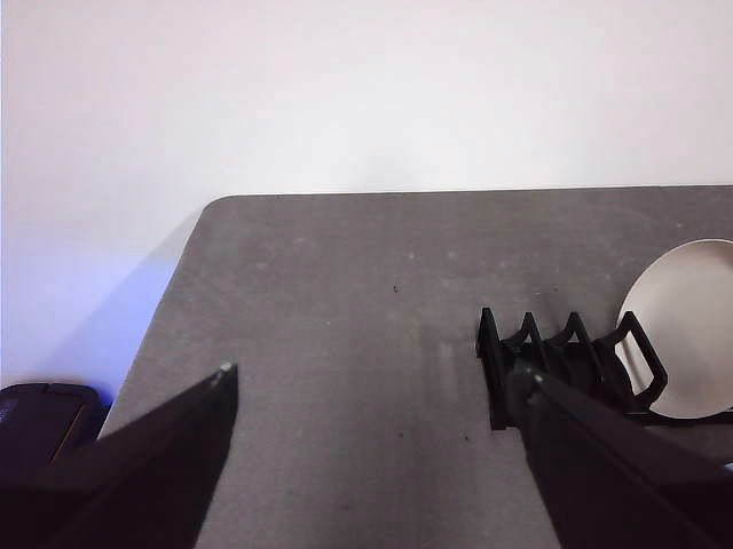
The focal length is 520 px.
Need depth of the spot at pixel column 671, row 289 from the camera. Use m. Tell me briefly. 0.615 meters from the camera.
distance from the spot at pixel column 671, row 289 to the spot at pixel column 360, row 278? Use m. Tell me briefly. About 0.408 meters.
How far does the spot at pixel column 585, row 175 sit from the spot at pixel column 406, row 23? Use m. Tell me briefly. About 0.424 meters.
